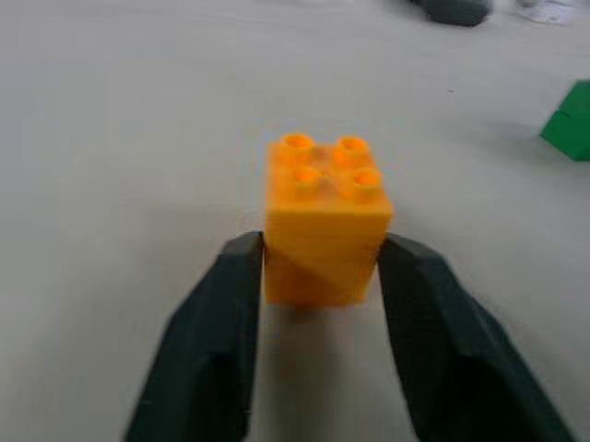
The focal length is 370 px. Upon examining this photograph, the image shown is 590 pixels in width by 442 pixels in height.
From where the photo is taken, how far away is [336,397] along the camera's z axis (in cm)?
8.4

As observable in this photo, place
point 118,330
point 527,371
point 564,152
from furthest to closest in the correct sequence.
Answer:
point 564,152, point 118,330, point 527,371

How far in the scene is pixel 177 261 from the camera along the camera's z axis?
10.6 centimetres

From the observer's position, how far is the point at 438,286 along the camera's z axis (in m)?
0.071

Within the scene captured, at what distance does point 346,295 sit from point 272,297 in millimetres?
21

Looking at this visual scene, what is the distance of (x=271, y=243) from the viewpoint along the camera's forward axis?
0.312 feet

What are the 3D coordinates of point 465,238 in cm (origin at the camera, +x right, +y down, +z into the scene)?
(6.1, 0.6, 13.0)

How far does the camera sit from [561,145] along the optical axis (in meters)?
0.202

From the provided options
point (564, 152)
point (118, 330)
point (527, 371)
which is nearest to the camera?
point (527, 371)

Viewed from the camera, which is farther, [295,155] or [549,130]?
[549,130]

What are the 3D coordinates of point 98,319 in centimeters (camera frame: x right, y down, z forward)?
(-5.1, 2.5, 9.2)

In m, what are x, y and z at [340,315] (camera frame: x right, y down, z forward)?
(0.012, 0.025, 0.098)

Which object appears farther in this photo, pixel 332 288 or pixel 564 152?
pixel 564 152

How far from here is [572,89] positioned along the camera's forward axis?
19.4cm

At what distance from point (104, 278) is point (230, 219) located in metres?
0.040

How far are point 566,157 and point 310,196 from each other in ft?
0.606

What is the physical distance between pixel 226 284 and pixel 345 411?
0.132ft

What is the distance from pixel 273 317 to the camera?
0.320 feet

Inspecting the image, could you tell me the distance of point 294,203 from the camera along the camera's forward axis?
9.0cm

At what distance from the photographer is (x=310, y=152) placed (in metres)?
0.104
